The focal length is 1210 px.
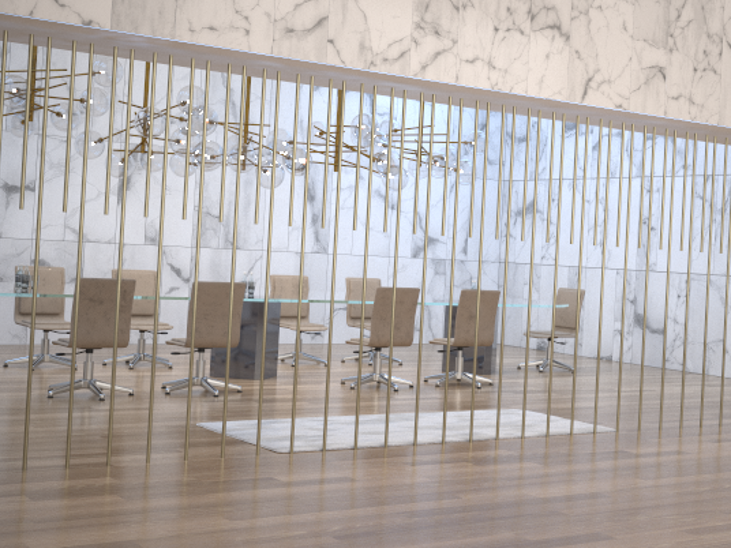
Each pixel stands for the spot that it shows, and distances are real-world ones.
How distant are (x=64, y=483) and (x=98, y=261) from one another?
8740 millimetres

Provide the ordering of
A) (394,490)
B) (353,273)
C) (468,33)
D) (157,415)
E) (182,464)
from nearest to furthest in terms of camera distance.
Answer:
(394,490), (182,464), (468,33), (157,415), (353,273)

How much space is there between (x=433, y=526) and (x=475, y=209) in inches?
491

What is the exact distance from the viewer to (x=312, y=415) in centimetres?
979

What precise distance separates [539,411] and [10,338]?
704 centimetres

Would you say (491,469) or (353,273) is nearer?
(491,469)

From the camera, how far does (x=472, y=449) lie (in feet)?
27.5

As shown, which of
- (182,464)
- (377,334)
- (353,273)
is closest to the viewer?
(182,464)

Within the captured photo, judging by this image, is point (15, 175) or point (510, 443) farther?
point (15, 175)

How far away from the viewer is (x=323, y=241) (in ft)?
55.3

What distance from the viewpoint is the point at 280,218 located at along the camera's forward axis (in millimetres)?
16491

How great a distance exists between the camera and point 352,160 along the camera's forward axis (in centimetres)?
1703

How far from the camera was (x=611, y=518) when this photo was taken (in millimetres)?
6296

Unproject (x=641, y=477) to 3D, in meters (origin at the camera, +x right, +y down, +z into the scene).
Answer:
(1.73, 1.28, 7.51)

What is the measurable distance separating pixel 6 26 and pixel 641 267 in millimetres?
10515

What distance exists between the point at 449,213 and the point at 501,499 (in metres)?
11.5

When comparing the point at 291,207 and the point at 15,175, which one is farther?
the point at 15,175

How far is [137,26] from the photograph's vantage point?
7.00 m

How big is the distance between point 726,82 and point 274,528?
5696 millimetres

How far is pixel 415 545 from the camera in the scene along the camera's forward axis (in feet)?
18.3

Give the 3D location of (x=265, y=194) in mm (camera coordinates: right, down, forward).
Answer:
(-1325, -1070, 16365)

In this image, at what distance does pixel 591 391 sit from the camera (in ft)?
40.3

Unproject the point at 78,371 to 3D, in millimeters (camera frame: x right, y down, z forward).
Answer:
(-2786, 948, 12237)
